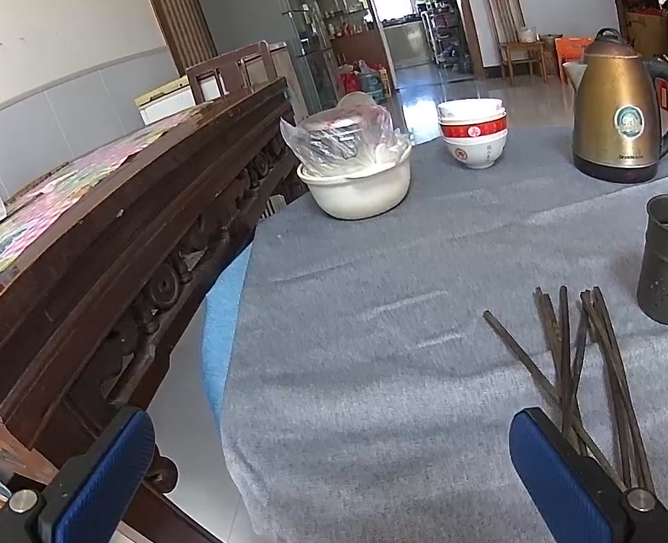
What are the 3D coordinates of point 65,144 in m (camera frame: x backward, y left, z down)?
(-1.411, 1.092, -0.534)

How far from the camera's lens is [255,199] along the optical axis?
0.797 meters

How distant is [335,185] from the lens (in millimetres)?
594

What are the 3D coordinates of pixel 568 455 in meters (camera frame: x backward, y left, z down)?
(-0.078, -0.053, 0.041)

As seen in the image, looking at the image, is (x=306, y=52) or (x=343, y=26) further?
(x=343, y=26)

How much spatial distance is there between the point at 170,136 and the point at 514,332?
1.953ft

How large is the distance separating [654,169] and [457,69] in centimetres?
455.0

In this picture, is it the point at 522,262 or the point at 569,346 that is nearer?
the point at 569,346

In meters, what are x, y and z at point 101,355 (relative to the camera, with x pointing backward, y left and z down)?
(-0.381, 0.240, 0.085)

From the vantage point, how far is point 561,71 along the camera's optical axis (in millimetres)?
3462

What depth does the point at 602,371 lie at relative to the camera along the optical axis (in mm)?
292

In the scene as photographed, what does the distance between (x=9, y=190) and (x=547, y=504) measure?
1.616 meters

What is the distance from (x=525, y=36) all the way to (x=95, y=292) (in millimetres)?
4658

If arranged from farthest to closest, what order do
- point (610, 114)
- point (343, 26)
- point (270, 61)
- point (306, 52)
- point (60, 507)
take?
point (343, 26)
point (306, 52)
point (270, 61)
point (610, 114)
point (60, 507)

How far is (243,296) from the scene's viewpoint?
0.531 metres

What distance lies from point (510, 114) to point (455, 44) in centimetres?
193.8

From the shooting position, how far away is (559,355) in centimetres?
32.1

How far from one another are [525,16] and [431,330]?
4.746 meters

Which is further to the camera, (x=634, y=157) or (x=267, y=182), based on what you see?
(x=267, y=182)

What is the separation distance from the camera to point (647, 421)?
24.1cm

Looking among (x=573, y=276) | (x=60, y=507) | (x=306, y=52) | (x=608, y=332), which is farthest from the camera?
(x=306, y=52)

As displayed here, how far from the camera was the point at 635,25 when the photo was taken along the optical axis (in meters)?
3.190

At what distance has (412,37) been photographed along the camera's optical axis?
4.284 meters
